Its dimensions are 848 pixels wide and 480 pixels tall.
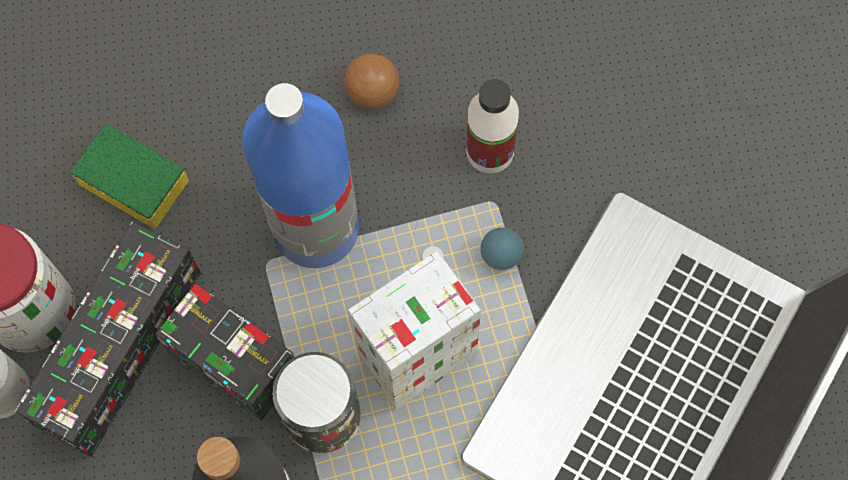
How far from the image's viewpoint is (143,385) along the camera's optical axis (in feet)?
4.661

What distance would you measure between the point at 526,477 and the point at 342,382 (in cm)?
20.8

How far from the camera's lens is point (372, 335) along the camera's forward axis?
49.83 inches

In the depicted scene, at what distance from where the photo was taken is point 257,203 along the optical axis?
58.29 inches

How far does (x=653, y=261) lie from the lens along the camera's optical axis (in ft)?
4.726

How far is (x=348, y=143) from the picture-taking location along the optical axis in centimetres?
150.1

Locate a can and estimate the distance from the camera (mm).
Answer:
(317, 402), 1299 mm

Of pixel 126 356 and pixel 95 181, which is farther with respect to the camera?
pixel 95 181

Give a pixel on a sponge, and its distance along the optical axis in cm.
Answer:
(130, 175), 145.4 cm

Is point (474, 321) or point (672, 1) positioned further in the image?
point (672, 1)

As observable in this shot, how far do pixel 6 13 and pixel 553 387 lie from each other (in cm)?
70.8

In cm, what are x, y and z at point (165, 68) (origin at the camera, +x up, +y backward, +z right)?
(18.1, -153.1, -27.3)

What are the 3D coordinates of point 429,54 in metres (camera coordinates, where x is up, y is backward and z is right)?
(0.196, -1.532, 0.006)

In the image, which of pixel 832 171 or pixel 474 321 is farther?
pixel 832 171

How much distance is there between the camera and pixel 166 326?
1.361m

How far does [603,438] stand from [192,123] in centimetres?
53.2

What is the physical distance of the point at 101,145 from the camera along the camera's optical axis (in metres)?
1.465

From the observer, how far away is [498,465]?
1377 millimetres

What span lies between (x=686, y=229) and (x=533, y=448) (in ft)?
0.891
